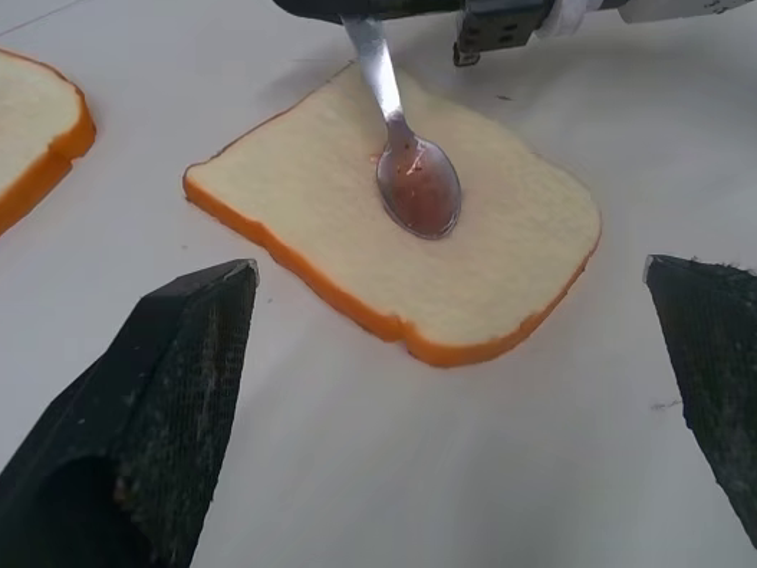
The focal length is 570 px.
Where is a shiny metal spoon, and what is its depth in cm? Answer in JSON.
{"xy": [417, 179], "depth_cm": 22.6}
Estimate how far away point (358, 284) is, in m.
0.204
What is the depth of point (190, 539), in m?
0.071
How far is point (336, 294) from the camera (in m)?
0.202
